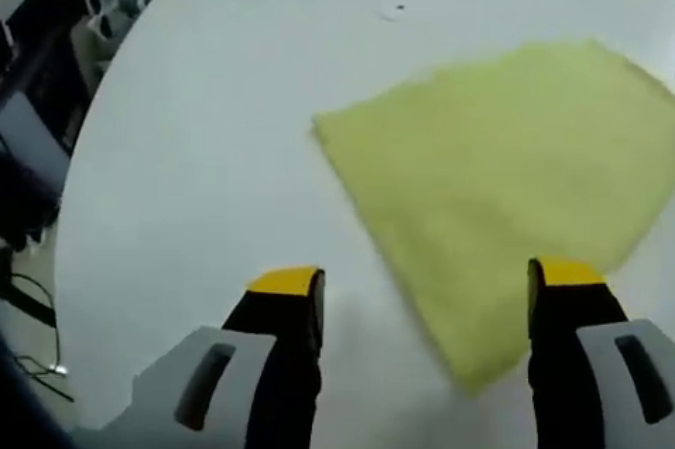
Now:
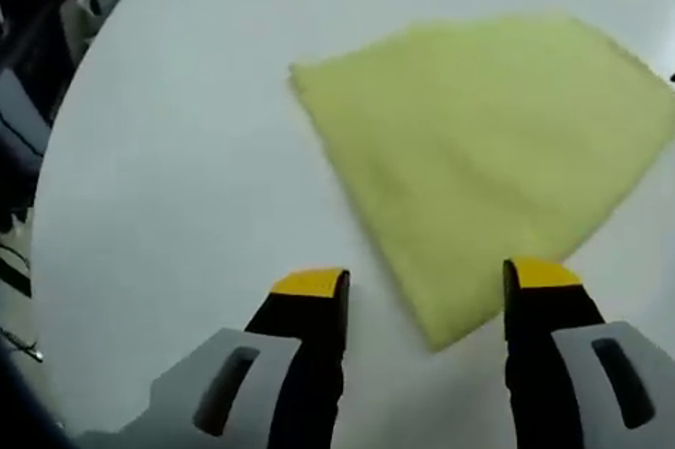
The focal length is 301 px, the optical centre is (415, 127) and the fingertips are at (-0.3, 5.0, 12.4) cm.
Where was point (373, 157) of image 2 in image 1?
[399, 207]
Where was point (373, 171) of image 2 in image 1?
[400, 223]
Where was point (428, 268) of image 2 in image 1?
[456, 312]
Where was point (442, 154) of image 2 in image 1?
[467, 202]
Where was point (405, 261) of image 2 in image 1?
[434, 307]
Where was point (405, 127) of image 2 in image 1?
[430, 177]
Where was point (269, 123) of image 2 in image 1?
[293, 177]
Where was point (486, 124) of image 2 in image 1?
[509, 168]
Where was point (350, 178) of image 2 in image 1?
[378, 229]
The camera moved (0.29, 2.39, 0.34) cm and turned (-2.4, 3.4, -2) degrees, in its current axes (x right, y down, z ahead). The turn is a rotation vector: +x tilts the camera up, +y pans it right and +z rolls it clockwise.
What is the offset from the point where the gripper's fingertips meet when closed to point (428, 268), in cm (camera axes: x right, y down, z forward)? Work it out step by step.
In image 1: (456, 312)
Lens distortion: too large to triangulate
Depth ≈ 13.9 cm
Right of the camera ≈ 0.7 cm
Down from the camera ≈ 7.1 cm
From the fingertips = (right, down, depth) - fingertips = (0.7, 7.1, 13.9) - (-0.3, 5.0, 12.4) = (1.0, 2.1, 1.5) cm
If I closed now, would that point be between the fingertips? no
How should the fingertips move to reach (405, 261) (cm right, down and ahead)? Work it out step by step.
In image 1: (434, 307)
Lens distortion: too large to triangulate
Depth ≈ 14.0 cm
Right of the camera ≈ -0.5 cm
Down from the camera ≈ 6.7 cm
From the fingertips = (right, down, depth) - fingertips = (-0.5, 6.7, 14.0) - (-0.3, 5.0, 12.4) = (-0.2, 1.7, 1.6) cm
If I closed now, would that point be between the fingertips? no
